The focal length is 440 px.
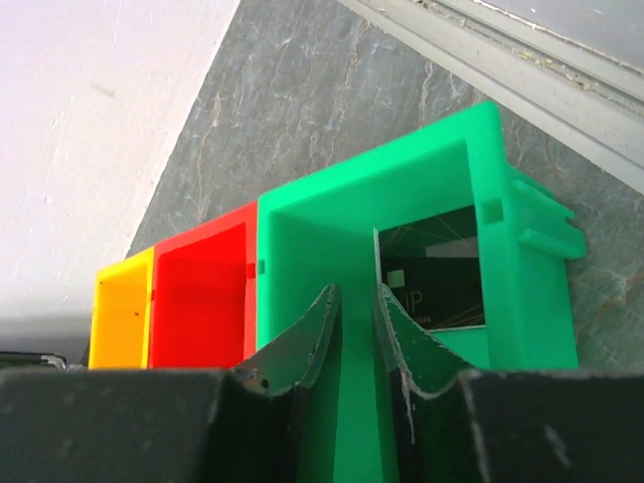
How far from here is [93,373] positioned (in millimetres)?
35

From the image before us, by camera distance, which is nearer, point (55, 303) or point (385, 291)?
point (385, 291)

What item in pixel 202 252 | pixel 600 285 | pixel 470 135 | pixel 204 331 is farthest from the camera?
pixel 204 331

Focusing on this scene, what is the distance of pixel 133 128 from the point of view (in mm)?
474

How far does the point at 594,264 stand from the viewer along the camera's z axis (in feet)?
0.543

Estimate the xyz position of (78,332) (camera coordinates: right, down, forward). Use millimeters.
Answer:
(-328, 124, 618)

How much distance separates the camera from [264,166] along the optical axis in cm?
35.8

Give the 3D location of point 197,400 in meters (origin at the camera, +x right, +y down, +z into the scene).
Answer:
(-0.009, 0.012, 0.033)

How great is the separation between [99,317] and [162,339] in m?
0.117

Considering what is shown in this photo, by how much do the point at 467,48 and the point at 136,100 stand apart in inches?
13.90

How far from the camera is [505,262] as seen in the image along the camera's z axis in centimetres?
11.5

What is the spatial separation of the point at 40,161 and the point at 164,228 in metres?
0.131

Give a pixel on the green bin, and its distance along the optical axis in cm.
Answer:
(529, 292), 12.4 cm

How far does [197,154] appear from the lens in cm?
45.2

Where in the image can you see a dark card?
(434, 277)

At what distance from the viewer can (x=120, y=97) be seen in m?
0.449

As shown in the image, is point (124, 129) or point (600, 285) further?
point (124, 129)

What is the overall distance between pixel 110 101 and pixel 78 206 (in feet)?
0.427

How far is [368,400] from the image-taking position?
0.213 m
